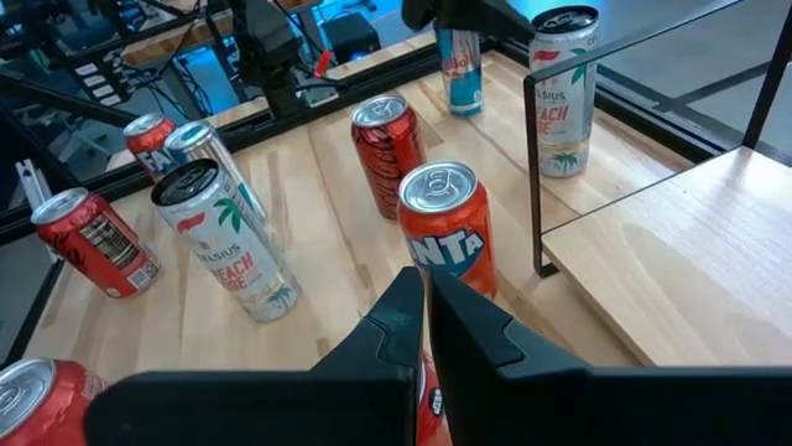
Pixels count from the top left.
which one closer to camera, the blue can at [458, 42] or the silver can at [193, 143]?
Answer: silver can
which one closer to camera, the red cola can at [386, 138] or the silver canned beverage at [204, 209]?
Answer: silver canned beverage
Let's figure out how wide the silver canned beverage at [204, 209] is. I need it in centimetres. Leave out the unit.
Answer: 5.4
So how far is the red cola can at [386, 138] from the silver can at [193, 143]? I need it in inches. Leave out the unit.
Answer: 8.1
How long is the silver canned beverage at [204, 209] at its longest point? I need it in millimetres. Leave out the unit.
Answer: 158
